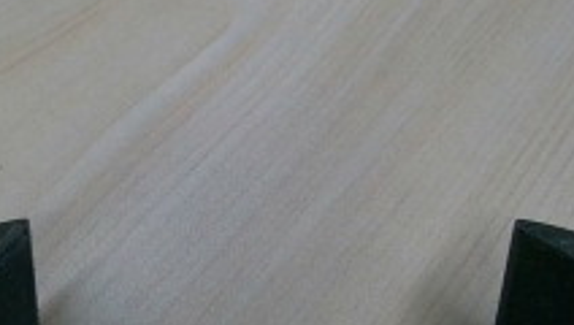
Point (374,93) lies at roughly 134 mm from the camera.
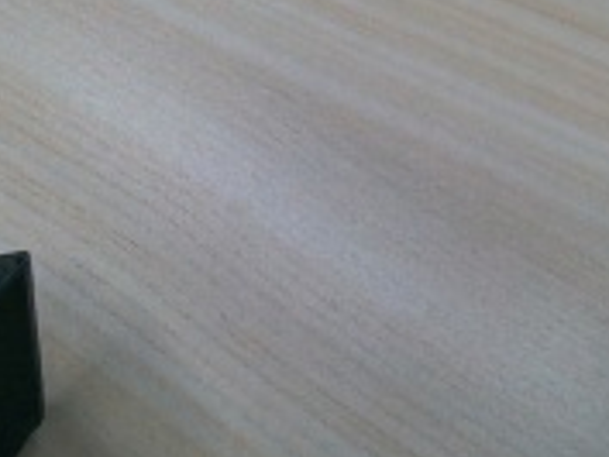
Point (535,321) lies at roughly 104 mm from the camera.
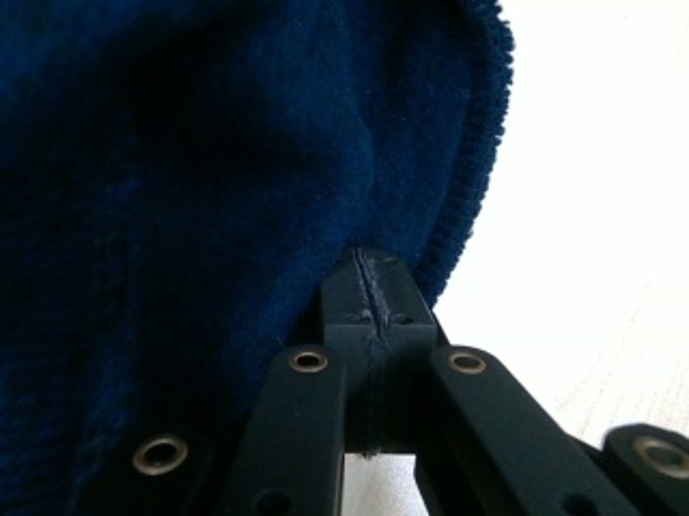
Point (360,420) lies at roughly 80 mm from the camera.
